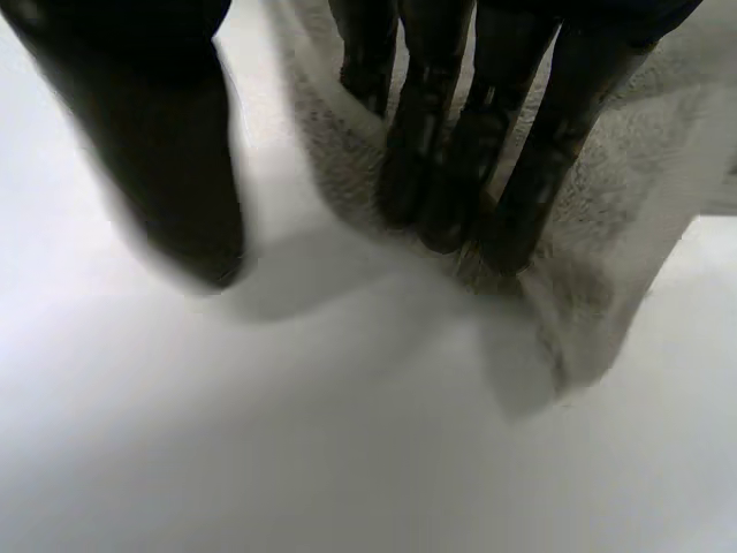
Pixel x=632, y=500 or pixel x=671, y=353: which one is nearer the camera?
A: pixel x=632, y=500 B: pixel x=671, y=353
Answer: A
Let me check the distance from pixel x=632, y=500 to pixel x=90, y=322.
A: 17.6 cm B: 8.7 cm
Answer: A
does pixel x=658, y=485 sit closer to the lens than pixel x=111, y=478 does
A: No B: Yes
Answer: A
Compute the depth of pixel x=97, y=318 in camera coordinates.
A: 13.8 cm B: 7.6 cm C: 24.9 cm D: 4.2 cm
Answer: A
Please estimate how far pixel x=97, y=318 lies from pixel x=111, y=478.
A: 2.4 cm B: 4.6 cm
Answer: B
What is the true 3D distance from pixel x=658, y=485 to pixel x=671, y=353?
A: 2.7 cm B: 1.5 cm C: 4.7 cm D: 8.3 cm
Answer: C
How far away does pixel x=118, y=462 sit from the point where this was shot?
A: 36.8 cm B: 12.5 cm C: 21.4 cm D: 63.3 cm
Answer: B
